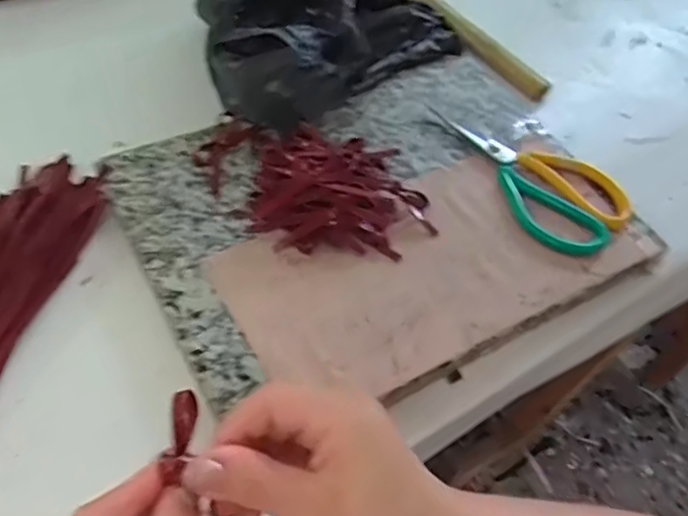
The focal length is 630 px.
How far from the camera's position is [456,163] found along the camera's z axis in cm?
54.4

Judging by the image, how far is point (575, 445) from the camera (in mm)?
1196

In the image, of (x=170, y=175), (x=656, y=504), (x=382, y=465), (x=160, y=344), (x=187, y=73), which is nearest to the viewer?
(x=382, y=465)

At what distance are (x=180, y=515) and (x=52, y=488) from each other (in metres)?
0.166

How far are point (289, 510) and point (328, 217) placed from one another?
0.234 metres

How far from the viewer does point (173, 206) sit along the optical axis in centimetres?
48.1

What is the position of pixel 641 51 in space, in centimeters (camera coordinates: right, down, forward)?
(34.4, -23.9, 73.1)

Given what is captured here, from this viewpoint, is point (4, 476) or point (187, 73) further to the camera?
point (187, 73)

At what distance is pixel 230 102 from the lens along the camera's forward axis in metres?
0.554

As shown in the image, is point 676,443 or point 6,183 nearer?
point 6,183

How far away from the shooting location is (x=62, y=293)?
44.7cm

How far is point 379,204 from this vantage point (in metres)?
0.472

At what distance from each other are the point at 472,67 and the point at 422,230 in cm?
22.7

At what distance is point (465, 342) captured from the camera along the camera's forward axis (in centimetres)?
43.4

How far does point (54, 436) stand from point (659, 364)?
4.114ft

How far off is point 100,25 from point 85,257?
273mm

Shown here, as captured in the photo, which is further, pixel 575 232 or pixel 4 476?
pixel 575 232

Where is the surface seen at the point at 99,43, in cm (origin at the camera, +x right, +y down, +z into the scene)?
(-22.0, -19.4, 56.9)

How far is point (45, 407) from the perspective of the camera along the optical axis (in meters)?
0.403

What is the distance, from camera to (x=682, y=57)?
0.742 meters

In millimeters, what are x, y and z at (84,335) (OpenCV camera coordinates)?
(-179, 53, 434)

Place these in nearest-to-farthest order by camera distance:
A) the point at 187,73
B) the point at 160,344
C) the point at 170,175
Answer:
1. the point at 160,344
2. the point at 170,175
3. the point at 187,73

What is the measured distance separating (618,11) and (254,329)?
60.8cm
